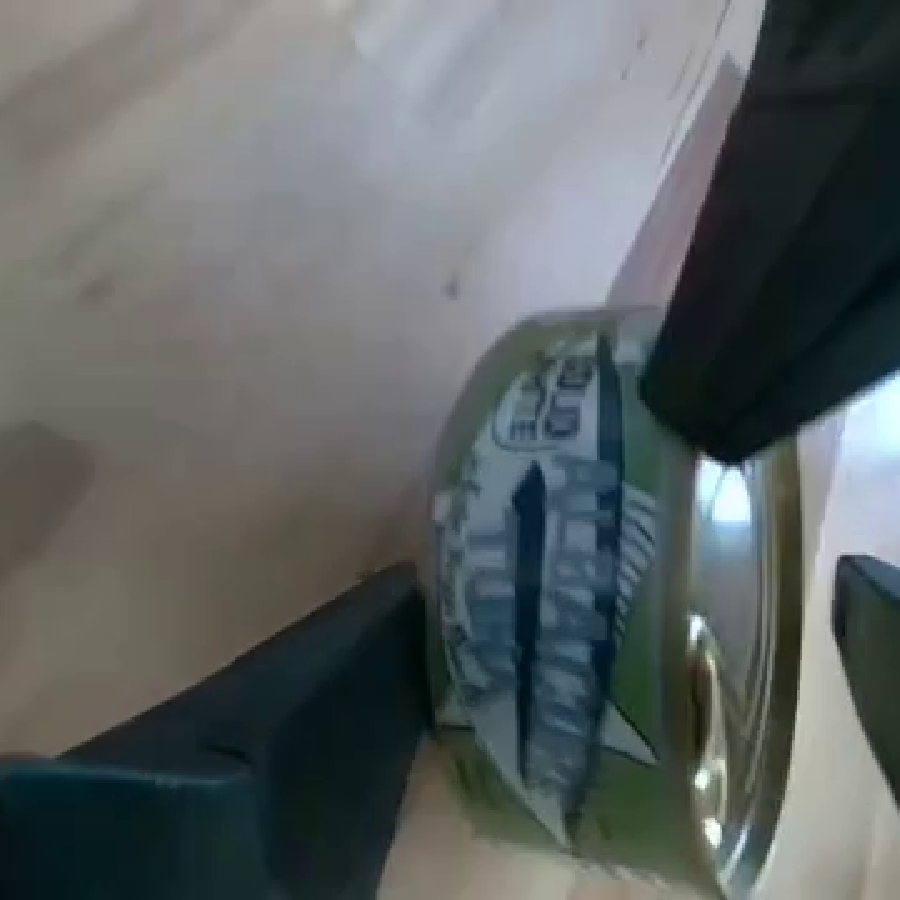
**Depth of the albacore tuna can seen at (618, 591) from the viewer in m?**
0.083 metres

